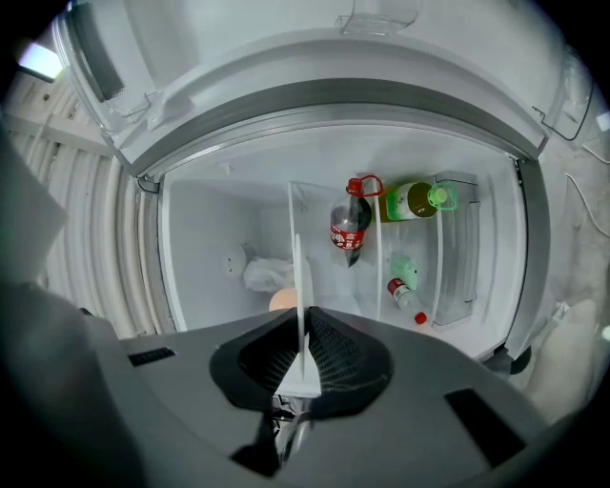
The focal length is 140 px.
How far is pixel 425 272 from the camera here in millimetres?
364

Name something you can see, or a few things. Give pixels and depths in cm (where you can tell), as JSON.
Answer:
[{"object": "egg", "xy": [282, 301], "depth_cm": 14.0}, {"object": "green bottle", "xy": [415, 199], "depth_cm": 27.6}, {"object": "plate", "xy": [300, 275]}, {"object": "cola bottle", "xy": [349, 229], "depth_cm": 33.9}, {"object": "small can", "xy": [400, 291], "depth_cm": 41.9}]

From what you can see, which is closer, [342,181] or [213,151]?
[213,151]

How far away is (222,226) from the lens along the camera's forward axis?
372mm

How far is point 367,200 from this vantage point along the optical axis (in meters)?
0.322

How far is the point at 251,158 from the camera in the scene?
21.5 cm

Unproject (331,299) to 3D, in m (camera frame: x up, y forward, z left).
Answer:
(-0.256, 0.597, -0.110)

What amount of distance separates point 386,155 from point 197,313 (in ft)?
1.670

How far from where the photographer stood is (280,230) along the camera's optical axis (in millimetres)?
623

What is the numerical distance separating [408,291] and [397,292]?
0.120ft

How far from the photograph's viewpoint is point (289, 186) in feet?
1.095

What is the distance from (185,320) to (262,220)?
0.480 metres

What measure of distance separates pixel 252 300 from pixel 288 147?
0.487 meters

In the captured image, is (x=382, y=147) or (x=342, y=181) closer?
(x=382, y=147)

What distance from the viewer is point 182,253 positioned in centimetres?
24.8

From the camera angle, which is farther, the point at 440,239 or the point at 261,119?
the point at 440,239

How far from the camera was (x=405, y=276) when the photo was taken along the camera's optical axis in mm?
427

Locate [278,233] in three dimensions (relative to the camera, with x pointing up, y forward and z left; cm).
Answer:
(3.1, 62.4, 11.9)
